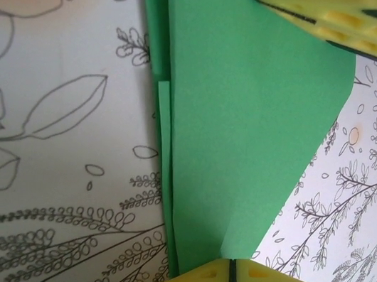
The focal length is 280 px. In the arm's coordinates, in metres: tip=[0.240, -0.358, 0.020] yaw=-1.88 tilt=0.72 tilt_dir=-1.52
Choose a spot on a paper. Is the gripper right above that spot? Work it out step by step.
Paper: at (253, 128)
Going straight down, the gripper lands at: (221, 264)
Gap right in the picture ~ 0.009 m
Gap up in the picture ~ 0.047 m
Picture right, in the arm's axes = (cos(yaw), sin(yaw)) = (cos(-1.88), sin(-1.88)) = (-0.304, -0.953)
Picture up, in the arm's axes = (-sin(yaw), cos(yaw)) = (0.953, -0.304)
Move = gap right * picture right + gap up * picture up = 0.009 * (-0.304, -0.953) + 0.047 * (0.953, -0.304) = (0.042, -0.023) m
Goal = tip + move = (0.240, -0.358) + (0.042, -0.023) = (0.282, -0.381) m
Length of the move = sqrt(0.042**2 + (-0.023)**2) = 0.048 m
Lined up (within 0.02 m)? 0.048 >= 0.02, so no
